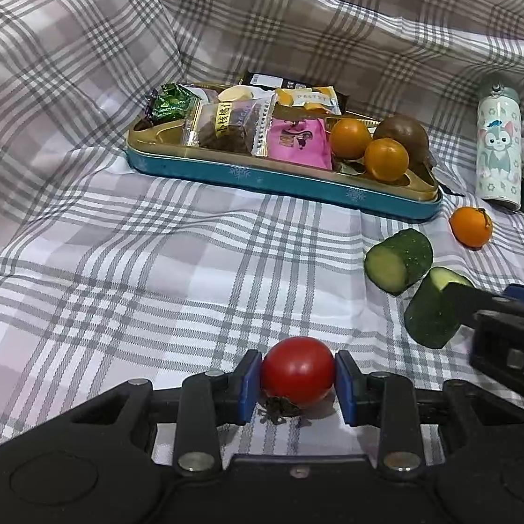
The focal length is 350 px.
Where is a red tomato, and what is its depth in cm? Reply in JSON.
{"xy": [297, 370], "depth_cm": 13.6}
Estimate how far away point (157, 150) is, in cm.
26.8
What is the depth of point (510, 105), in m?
0.366
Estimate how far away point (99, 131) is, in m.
0.272
